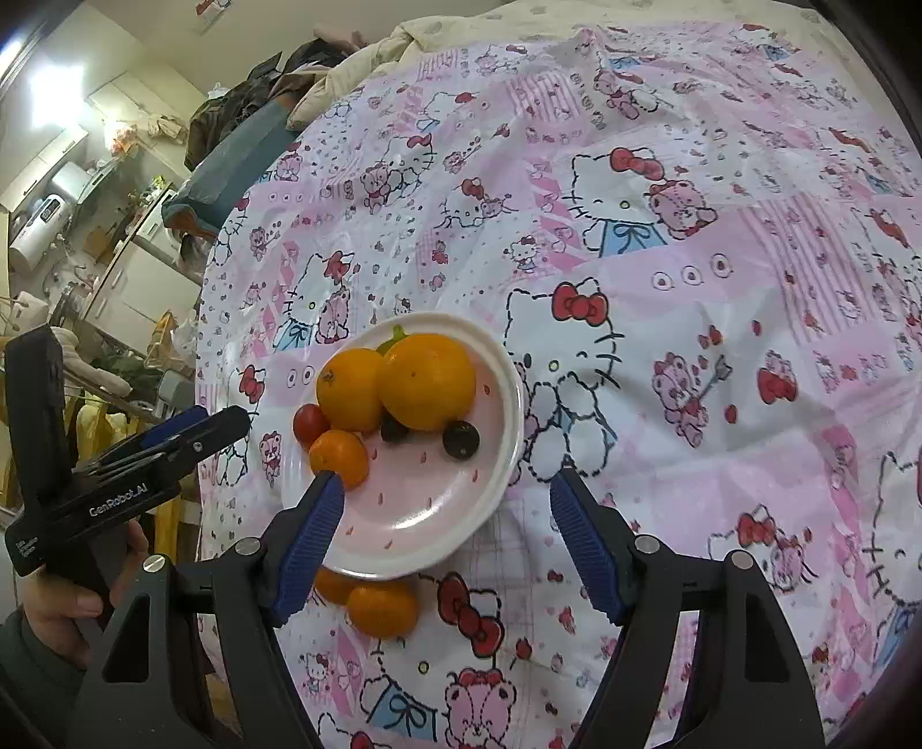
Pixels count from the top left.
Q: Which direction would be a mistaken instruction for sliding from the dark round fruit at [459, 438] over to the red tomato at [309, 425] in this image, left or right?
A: Right
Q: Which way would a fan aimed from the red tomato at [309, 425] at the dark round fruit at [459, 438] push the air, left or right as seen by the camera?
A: Right
